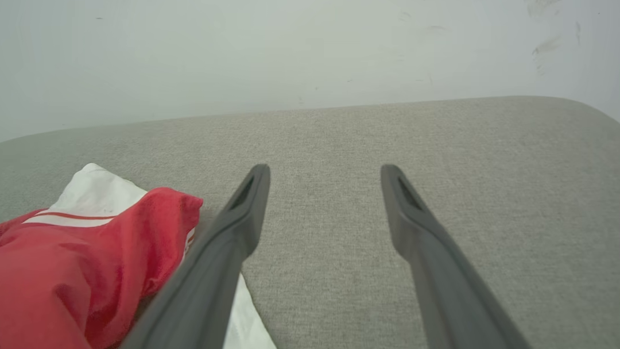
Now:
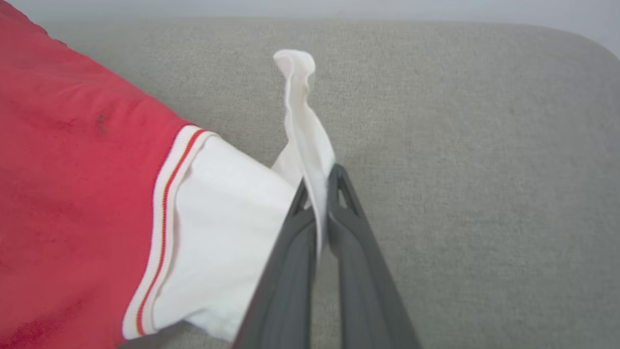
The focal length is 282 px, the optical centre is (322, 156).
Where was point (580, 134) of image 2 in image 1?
[584, 153]
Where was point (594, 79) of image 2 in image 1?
[580, 120]
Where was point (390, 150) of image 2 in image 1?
[435, 175]
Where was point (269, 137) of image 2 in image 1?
[335, 174]
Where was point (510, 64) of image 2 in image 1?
[510, 117]
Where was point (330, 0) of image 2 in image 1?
[352, 99]
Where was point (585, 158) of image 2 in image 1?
[595, 168]
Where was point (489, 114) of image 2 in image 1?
[506, 147]
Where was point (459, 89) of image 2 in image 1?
[476, 134]
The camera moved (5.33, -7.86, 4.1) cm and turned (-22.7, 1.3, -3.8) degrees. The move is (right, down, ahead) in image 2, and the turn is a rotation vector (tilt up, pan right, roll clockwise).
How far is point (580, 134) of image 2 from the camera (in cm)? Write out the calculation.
Same point in image 1: (584, 153)
Lens distortion: too large to triangulate
Estimated depth ≈ 23.4 cm
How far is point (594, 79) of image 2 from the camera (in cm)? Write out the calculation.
Same point in image 1: (580, 120)
Lens distortion: too large to triangulate
Estimated depth ≈ 27.2 cm
